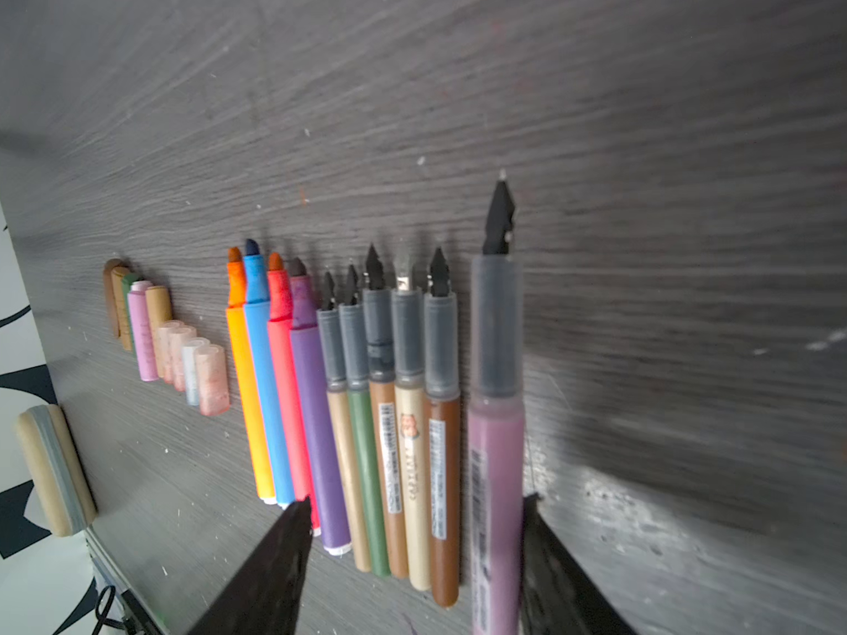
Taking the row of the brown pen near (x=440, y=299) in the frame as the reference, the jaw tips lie below it.
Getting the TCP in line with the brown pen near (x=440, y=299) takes 0.4 inches right and 1.5 inches up.
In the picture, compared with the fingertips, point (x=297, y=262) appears higher.
